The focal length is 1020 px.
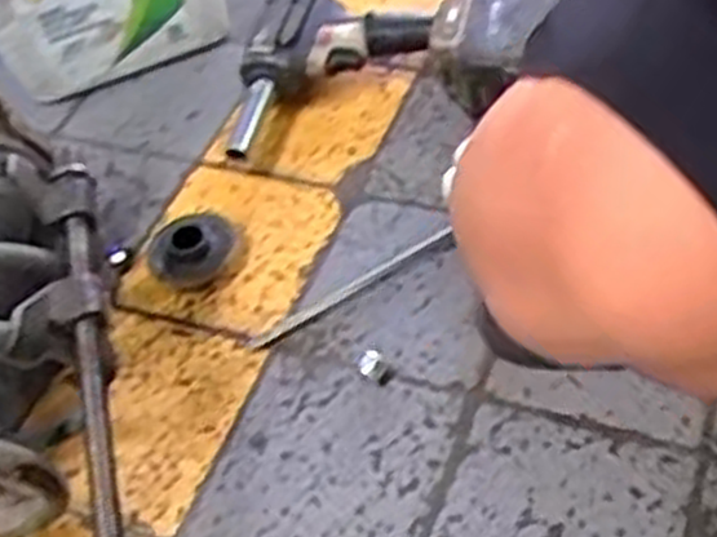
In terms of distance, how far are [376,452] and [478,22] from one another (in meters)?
0.358

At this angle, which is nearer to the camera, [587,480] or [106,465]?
[106,465]

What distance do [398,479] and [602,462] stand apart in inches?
5.19

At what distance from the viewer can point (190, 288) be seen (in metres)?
0.801

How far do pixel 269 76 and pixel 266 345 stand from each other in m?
0.239

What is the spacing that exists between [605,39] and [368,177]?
0.533 metres

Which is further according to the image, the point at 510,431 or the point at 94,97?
the point at 94,97

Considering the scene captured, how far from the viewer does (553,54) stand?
0.325 m

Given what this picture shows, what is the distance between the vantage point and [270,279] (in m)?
0.800

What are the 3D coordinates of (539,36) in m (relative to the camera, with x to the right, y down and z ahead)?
(0.063, -0.081, 0.346)

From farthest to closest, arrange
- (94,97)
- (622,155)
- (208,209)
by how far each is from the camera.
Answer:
(94,97)
(208,209)
(622,155)

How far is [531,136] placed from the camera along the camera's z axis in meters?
0.304

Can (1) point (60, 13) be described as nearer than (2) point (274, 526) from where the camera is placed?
No

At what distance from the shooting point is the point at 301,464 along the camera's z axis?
0.700 metres

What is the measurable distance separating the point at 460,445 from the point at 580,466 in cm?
7.9

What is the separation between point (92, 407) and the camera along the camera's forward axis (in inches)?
23.65

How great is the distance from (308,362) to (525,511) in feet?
0.623

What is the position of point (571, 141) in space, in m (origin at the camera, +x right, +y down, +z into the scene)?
(0.063, -0.037, 0.294)

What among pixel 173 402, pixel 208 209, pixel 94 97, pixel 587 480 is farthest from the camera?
pixel 94 97

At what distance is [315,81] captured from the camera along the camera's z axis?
2.902 feet

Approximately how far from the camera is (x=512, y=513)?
25.62 inches

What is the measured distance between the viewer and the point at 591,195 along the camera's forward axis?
0.290 meters

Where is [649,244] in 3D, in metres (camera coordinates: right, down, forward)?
(0.082, -0.007, 0.284)
